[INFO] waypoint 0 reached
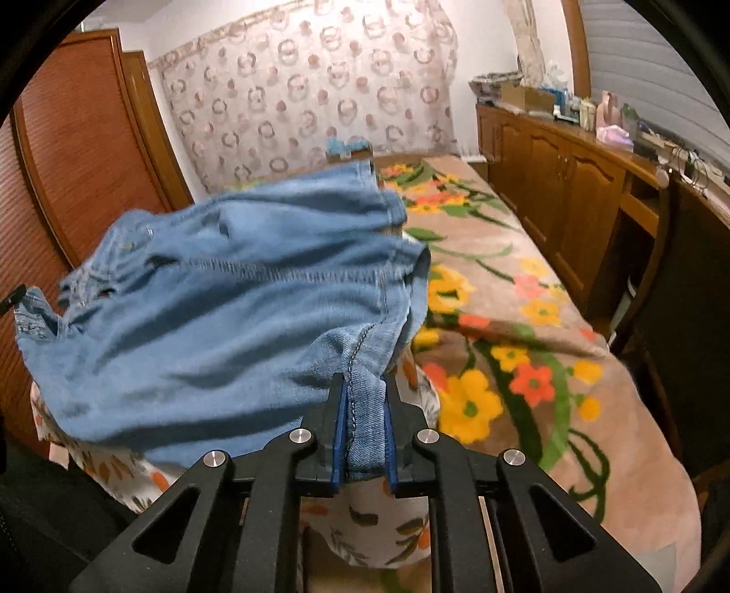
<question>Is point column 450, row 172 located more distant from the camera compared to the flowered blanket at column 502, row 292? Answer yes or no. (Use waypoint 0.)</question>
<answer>yes</answer>
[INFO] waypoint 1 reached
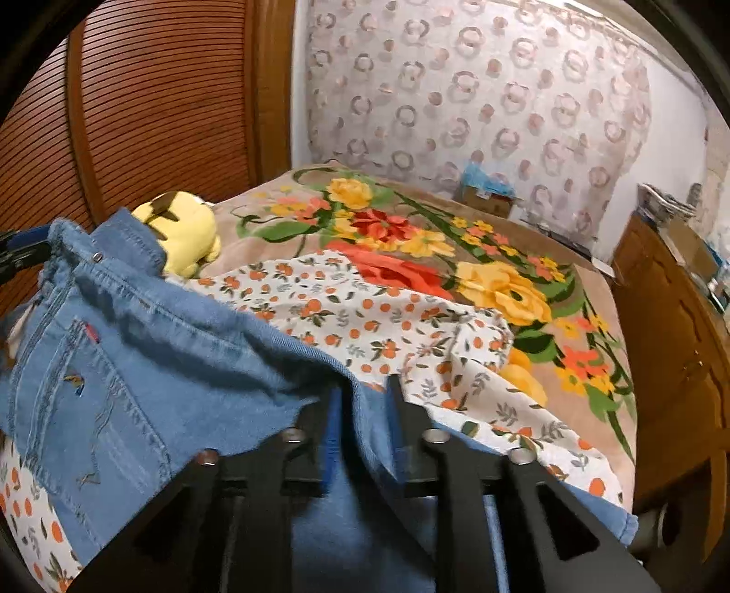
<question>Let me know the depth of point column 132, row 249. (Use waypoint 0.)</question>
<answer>Approximately 388 millimetres.</answer>
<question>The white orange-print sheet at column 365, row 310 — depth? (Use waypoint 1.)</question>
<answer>521 millimetres from the camera.</answer>
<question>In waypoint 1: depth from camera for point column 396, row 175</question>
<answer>Estimated at 1681 millimetres.</answer>
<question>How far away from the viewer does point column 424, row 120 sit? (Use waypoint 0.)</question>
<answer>Looks like 1657 millimetres.</answer>
